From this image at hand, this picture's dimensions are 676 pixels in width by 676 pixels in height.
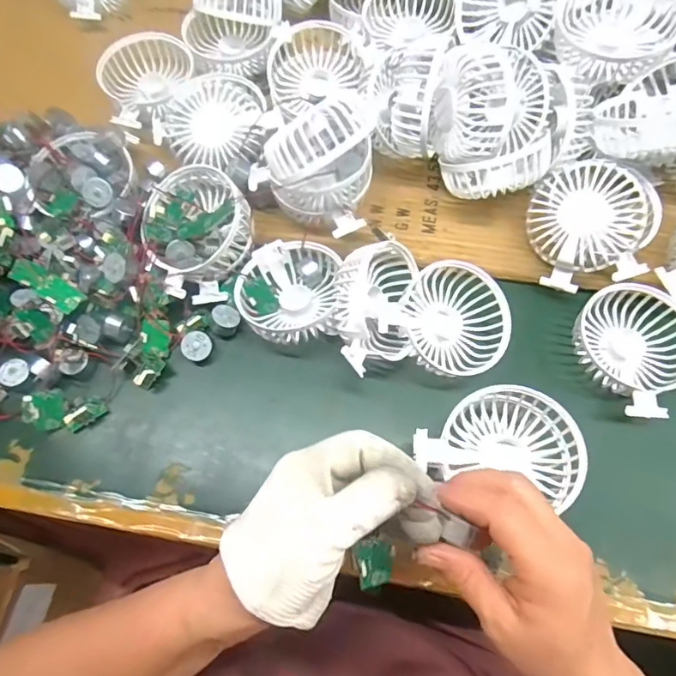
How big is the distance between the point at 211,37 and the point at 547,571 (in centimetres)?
55.2

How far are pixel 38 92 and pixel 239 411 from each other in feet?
1.321

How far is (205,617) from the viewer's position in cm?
24.2

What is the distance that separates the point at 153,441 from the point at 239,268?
152mm

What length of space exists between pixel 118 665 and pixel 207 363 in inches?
8.40

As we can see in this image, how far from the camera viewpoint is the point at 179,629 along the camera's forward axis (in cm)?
24.3

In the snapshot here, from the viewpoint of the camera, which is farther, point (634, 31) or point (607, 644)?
point (634, 31)

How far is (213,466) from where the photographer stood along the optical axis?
0.376m

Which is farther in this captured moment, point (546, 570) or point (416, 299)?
point (416, 299)

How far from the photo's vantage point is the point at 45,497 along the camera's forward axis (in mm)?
367

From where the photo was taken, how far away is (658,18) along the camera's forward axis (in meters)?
0.393

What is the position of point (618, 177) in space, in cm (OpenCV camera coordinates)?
(21.3, -12.2, 37.7)

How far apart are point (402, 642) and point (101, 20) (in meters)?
0.667

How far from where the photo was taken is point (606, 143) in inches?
16.66

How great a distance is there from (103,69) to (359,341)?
371mm

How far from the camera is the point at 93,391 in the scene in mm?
391

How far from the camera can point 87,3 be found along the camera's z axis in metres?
0.524

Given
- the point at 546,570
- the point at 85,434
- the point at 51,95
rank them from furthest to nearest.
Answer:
1. the point at 51,95
2. the point at 85,434
3. the point at 546,570

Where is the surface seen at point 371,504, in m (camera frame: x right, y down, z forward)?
(0.015, 0.076, 0.225)

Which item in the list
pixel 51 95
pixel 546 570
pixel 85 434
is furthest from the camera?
pixel 51 95

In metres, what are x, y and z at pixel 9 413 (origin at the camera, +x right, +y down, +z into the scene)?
(-0.259, 0.059, 0.392)

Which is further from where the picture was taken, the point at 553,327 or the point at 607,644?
the point at 553,327

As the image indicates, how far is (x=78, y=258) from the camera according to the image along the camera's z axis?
16.16 inches
